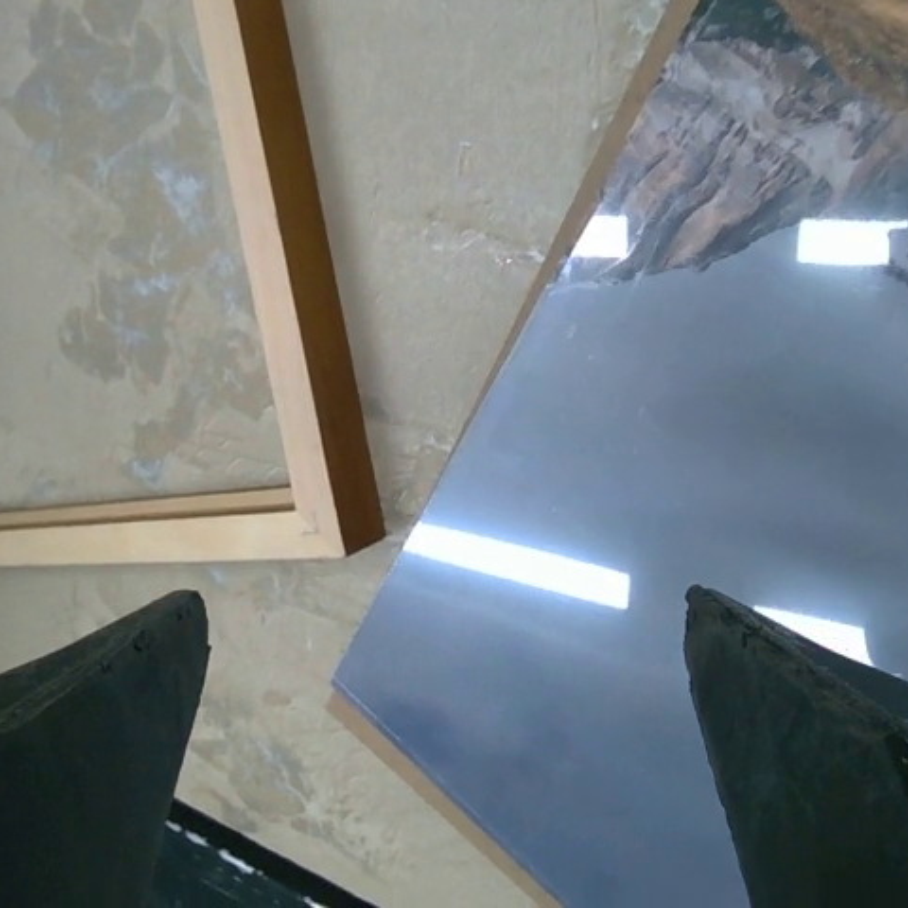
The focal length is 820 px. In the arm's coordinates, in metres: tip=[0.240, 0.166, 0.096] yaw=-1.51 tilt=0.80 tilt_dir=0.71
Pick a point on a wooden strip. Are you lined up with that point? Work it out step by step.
Wooden strip: at (244, 42)
Spot straight below the gripper: (598, 517)
Offset right in the image ≈ -0.096 m
Offset up in the image ≈ 0.122 m
Image right, in the arm's axes = (cos(yaw), sin(yaw)) = (cos(-1.51), sin(-1.51)) = (0.061, -0.998)
Image up, in the arm's axes = (-sin(yaw), cos(yaw)) = (0.998, 0.061)
Move = offset right * image right + offset up * image up = -0.096 * (0.061, -0.998) + 0.122 * (0.998, 0.061) = (0.116, 0.103) m
New position = tip + move = (0.240, 0.166) + (0.116, 0.103) = (0.356, 0.269) m
Distance to move = sqrt(0.116^2 + 0.103^2) = 0.155 m
Lined up (within 0.02 m)? 0.155 >= 0.02, so no
